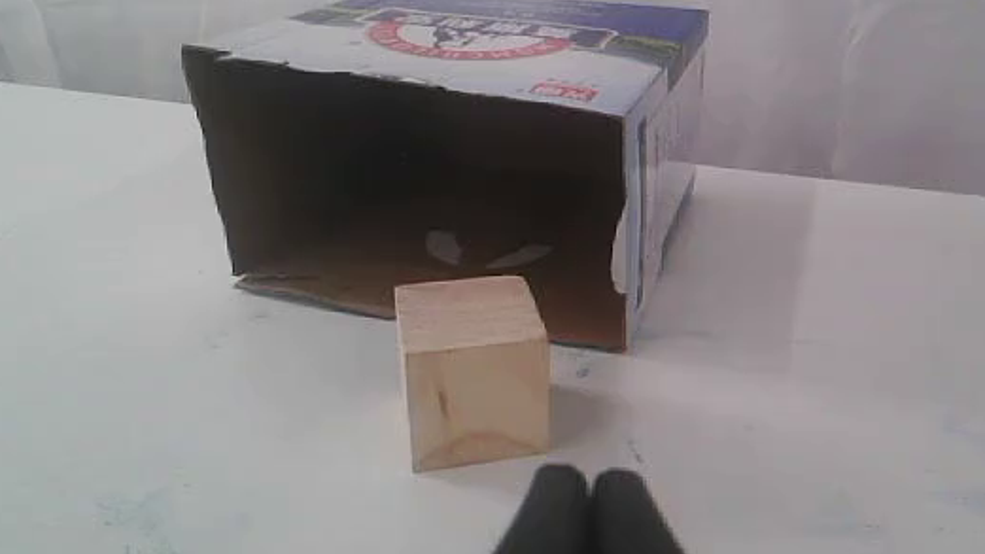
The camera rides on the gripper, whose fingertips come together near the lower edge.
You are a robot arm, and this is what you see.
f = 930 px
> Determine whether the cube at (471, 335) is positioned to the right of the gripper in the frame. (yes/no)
no
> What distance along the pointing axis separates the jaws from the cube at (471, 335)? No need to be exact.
26 cm
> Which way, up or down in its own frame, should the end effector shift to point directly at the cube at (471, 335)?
down
